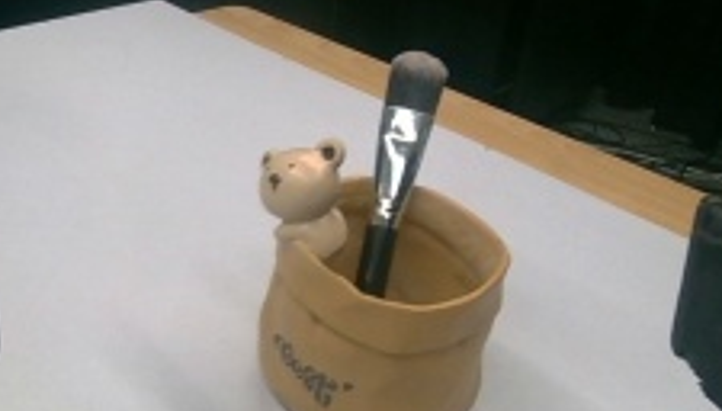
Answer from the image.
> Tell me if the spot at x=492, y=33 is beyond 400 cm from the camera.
no
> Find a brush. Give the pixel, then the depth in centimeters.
x=399, y=165, 25.9 cm
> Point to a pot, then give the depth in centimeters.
x=377, y=345, 21.9 cm
